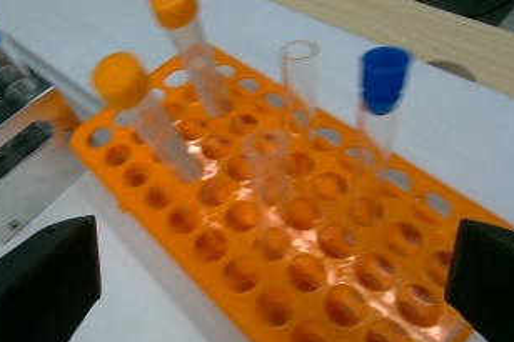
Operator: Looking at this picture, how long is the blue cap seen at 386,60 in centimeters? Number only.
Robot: 2.2
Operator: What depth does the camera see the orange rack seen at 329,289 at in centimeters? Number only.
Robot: 16.7
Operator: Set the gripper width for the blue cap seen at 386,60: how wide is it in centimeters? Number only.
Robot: 1.3
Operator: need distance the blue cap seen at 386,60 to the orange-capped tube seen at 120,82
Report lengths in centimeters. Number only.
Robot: 9.4
